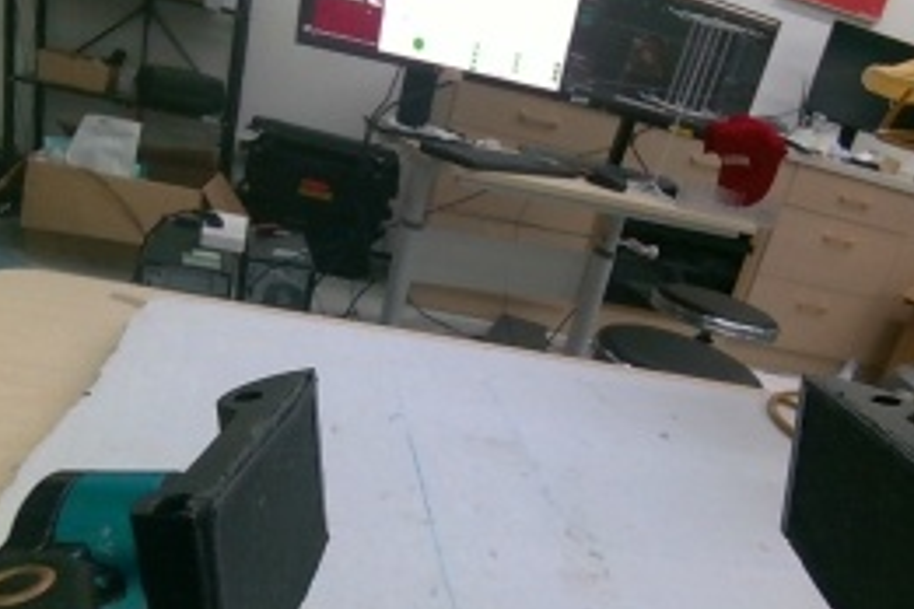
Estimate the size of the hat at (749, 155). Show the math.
Actual span ≈ 18.5 cm
Edges: (734, 118), (764, 193)
Apparent span = √((764 − 734)² + (193 − 118)²) = 81 px
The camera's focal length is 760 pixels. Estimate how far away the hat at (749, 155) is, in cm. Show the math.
Distance from the camera = focal length × actual span ÷ apparent span = 760 × 18.5 ÷ 81 = 173.6 cm
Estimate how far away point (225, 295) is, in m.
1.46
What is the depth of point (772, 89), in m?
3.23
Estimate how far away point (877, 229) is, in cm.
297.3
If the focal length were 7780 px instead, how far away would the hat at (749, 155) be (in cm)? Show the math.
Distance from the camera = focal length × actual span ÷ apparent span = 7780 × 18.5 ÷ 81 = 1776.9 cm
